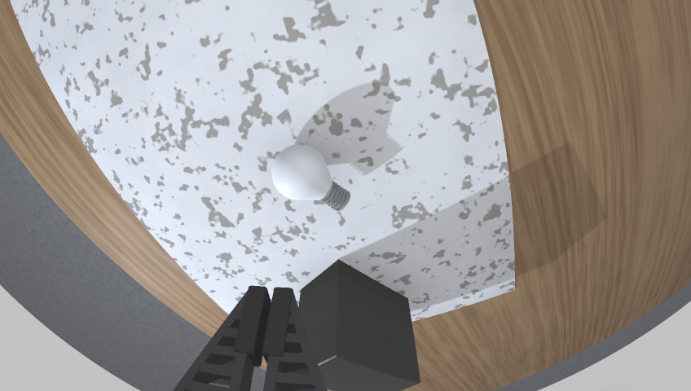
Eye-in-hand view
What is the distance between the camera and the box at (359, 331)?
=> 19.9 cm
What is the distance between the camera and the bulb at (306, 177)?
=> 16.3 cm
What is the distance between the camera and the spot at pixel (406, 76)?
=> 16.1 cm
